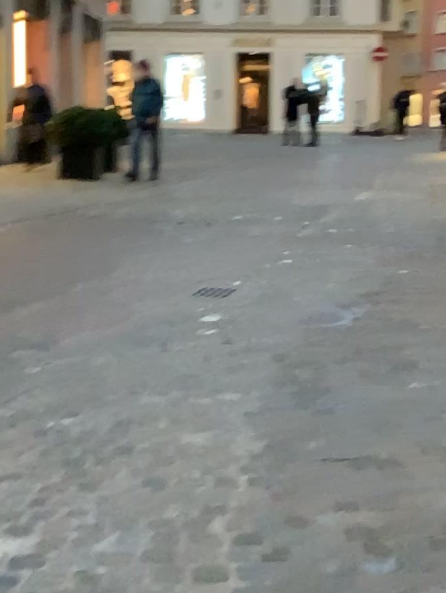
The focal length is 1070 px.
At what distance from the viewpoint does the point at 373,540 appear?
298cm

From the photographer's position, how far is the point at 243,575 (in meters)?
2.81

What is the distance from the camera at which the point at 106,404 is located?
14.2 ft

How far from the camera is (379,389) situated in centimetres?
443

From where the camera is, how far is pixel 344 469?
3.53m

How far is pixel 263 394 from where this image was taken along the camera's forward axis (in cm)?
442

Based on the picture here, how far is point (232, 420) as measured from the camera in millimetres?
4101
